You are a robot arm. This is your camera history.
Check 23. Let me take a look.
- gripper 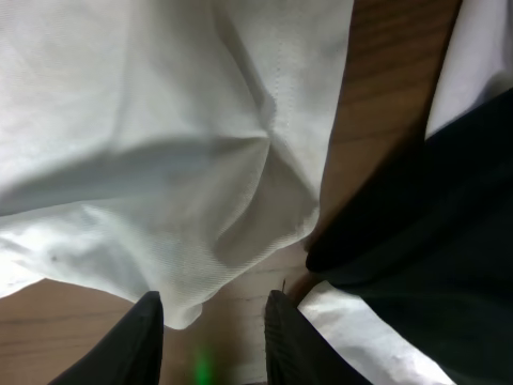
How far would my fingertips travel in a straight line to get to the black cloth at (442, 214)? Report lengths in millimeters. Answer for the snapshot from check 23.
103mm
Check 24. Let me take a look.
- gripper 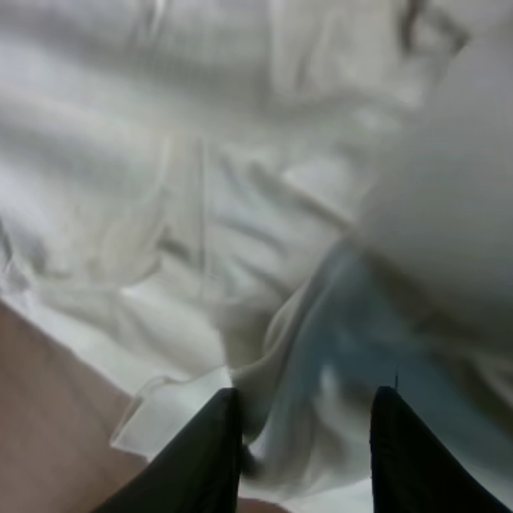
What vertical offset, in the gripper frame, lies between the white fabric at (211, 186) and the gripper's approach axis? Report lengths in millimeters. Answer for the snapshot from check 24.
Up: 36mm
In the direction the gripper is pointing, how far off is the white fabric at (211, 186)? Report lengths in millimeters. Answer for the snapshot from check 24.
51mm
